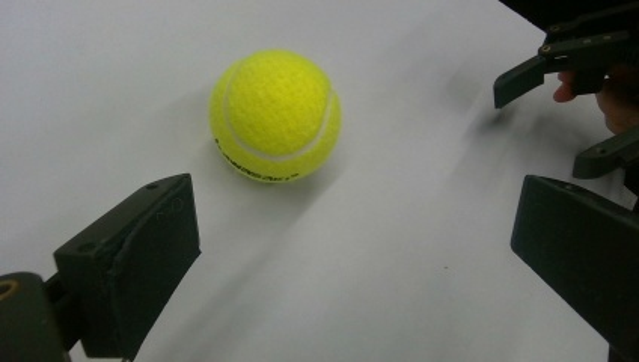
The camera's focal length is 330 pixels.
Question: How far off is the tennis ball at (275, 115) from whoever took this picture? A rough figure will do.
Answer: 14 cm

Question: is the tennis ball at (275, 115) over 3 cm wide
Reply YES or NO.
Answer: YES

